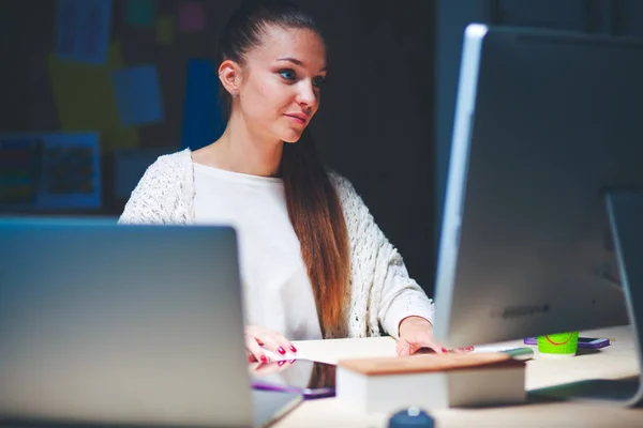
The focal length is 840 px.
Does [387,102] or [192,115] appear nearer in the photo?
[192,115]

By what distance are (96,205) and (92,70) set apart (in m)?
0.47

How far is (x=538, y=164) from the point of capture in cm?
97

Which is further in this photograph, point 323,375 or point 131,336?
point 323,375

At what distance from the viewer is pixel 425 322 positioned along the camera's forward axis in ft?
5.18

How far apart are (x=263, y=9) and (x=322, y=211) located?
0.48 meters

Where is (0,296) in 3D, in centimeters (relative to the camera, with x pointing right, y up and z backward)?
(-33, -8, -85)

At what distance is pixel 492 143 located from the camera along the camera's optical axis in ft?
3.04

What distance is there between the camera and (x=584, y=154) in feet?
3.29

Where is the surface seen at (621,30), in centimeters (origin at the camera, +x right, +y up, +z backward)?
(99, 61, -275)

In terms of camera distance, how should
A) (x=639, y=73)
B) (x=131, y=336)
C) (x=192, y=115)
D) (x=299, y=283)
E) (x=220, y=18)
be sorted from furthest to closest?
(x=220, y=18) → (x=192, y=115) → (x=299, y=283) → (x=639, y=73) → (x=131, y=336)

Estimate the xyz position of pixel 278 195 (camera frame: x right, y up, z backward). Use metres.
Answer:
(-0.10, 0.04, -1.94)

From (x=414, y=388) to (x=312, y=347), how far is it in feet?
1.73

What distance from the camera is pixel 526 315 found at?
3.26 ft

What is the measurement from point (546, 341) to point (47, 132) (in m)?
2.02

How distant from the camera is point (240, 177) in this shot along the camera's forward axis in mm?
1908

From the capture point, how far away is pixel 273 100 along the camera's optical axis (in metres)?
1.82

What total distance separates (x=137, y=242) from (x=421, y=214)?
2.41m

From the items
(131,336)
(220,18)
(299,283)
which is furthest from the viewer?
(220,18)

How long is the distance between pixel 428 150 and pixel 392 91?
0.26 metres

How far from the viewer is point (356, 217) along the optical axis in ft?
6.49

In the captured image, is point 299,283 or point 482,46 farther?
point 299,283

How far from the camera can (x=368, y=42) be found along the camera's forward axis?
3057 millimetres
